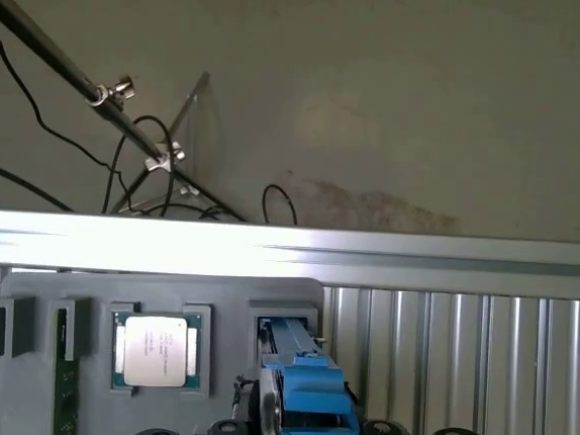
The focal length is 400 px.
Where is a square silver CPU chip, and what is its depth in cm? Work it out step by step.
Pixel: (155, 356)
Endpoints: (154, 385), (155, 315)
Apparent span = sqrt((155 - 154)^2 + (385 - 315)^2) = 70 px
Actual span ≈ 4.2 cm
Distance from the camera = focal length * actual span / apparent span = 400 * 4.2 / 70 = 24.0 cm
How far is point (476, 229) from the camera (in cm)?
111.3
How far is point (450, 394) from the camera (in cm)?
26.0
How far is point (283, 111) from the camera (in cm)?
111.9
